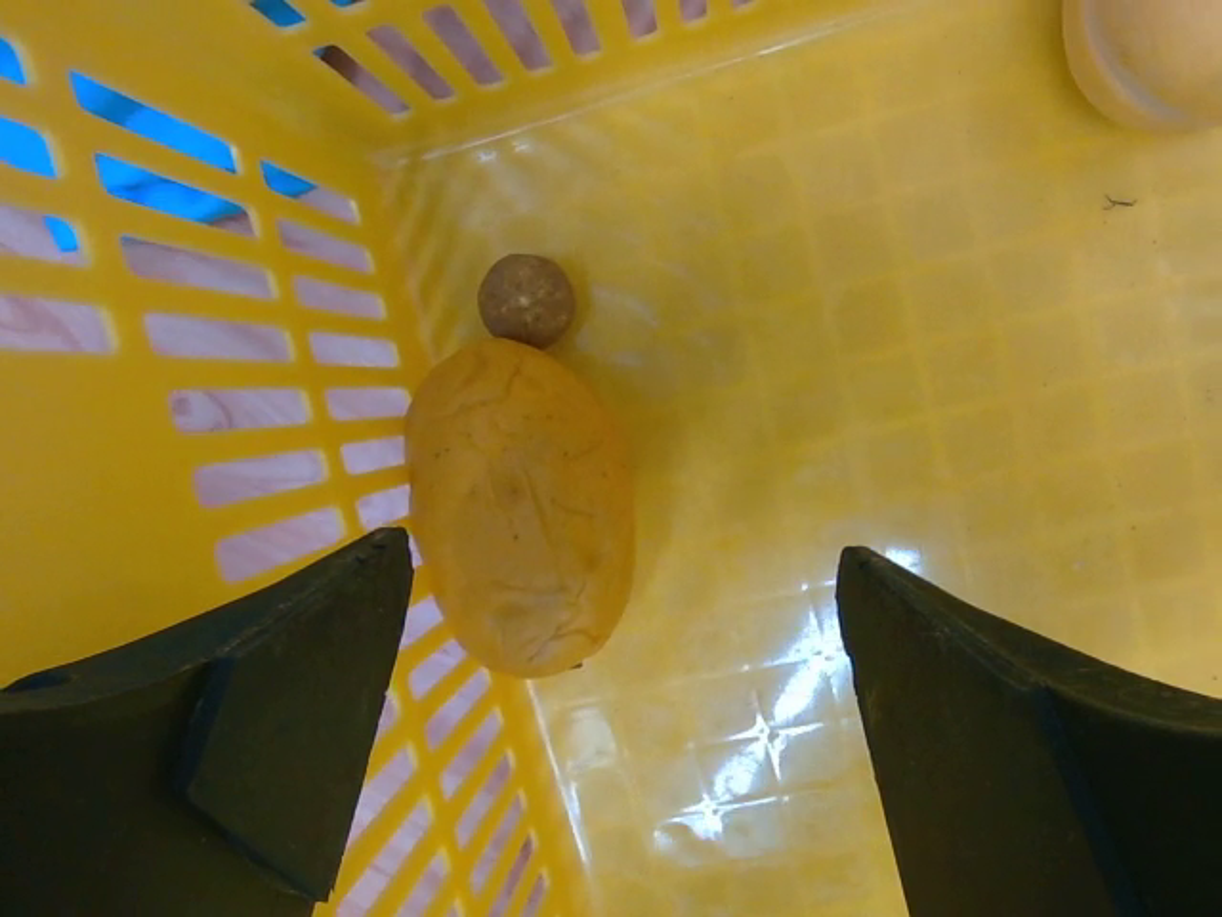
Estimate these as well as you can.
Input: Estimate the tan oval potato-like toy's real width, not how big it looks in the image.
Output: 57 millimetres.
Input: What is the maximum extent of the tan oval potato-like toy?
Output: 86 millimetres.
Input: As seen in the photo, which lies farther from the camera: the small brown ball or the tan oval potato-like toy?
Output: The small brown ball.
